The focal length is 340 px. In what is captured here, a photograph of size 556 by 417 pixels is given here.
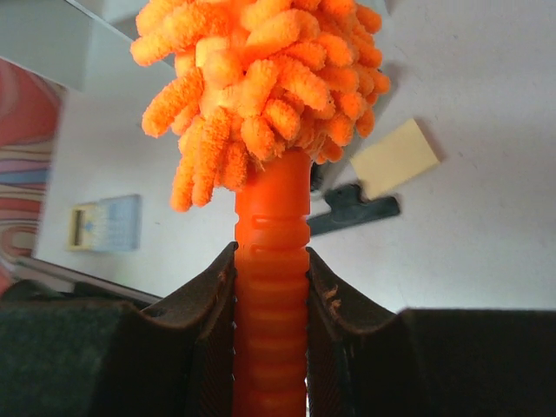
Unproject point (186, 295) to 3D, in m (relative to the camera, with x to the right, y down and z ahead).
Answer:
(-0.023, 0.021, 0.088)

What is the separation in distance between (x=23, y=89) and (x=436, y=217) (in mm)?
763

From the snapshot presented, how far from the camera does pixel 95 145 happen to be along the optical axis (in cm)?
59.7

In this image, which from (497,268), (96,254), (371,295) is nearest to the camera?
(497,268)

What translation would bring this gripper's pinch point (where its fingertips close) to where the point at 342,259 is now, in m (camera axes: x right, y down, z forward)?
(0.070, 0.032, 0.211)

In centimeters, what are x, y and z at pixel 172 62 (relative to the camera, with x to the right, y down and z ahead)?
(-15.9, -22.7, 52.0)

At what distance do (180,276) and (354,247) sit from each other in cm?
24.1

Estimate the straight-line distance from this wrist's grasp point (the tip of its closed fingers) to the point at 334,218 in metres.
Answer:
0.22

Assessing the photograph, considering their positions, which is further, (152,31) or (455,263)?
(455,263)

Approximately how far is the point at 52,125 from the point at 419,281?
0.76 meters

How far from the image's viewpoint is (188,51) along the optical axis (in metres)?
0.10

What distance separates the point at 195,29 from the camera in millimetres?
92

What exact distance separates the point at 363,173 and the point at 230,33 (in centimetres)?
28.3

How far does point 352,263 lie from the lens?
1.167 feet

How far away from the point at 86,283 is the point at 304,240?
1.829 feet

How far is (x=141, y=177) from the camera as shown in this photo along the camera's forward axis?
528 mm

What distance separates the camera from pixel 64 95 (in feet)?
2.21

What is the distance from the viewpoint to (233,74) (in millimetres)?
90

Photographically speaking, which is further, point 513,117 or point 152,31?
point 513,117

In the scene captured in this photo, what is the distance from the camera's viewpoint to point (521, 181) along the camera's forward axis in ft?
0.97

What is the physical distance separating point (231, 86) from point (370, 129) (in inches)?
2.13

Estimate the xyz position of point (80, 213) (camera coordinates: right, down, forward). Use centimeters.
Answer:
(-32.7, 0.2, 56.8)

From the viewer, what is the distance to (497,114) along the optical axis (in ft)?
1.02

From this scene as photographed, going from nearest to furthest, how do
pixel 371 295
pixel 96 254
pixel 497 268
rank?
pixel 497 268 < pixel 371 295 < pixel 96 254

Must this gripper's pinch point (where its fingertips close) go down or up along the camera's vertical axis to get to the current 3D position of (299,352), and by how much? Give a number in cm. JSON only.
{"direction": "down", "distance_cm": 2.6}

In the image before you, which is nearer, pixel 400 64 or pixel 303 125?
pixel 303 125

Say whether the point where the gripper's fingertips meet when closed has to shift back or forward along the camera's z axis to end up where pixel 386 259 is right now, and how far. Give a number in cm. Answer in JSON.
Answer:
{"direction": "forward", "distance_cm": 19.1}
